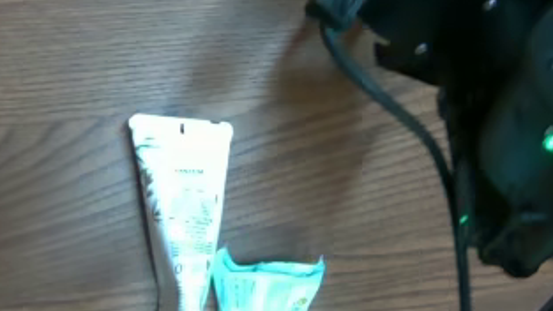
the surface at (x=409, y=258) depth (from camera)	46 centimetres
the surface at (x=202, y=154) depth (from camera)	39 centimetres
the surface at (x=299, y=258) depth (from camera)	43 centimetres
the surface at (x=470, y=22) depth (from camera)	27 centimetres
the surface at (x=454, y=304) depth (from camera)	47 centimetres
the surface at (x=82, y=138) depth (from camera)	39 centimetres
